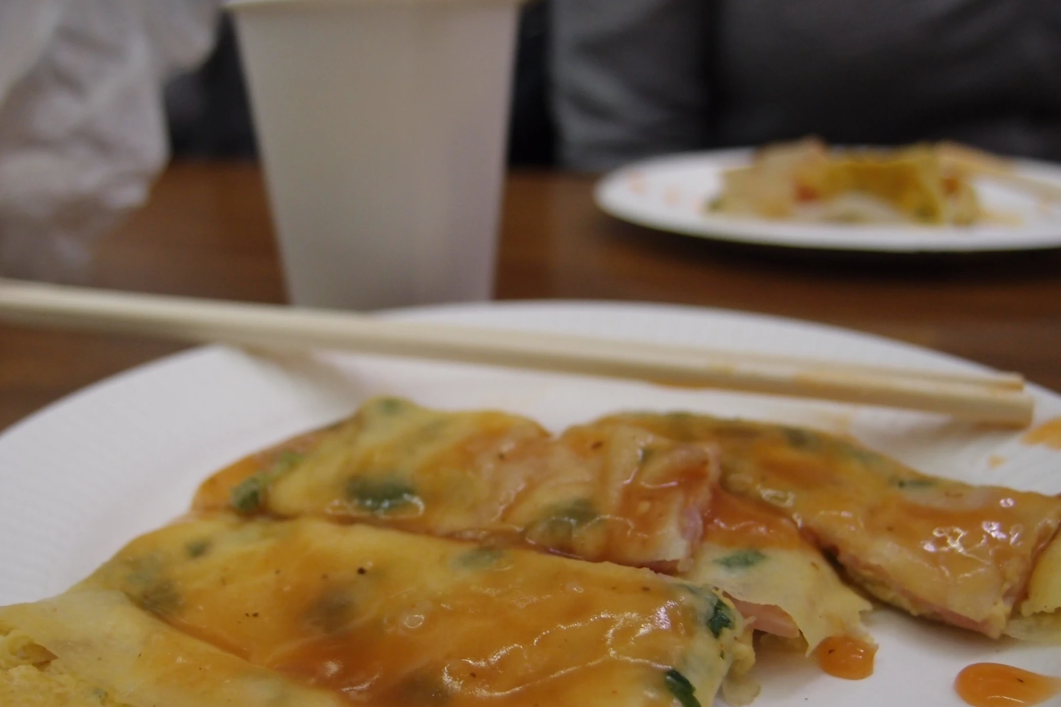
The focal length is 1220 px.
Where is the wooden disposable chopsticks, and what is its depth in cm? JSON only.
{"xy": [506, 348], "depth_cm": 25.2}
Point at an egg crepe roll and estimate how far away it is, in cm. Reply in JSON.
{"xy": [549, 499], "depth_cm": 20.7}
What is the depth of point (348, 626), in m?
0.187
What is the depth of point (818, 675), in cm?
18.1
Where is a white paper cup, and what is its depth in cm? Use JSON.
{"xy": [381, 133], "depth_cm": 29.3}
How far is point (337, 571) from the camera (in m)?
0.195
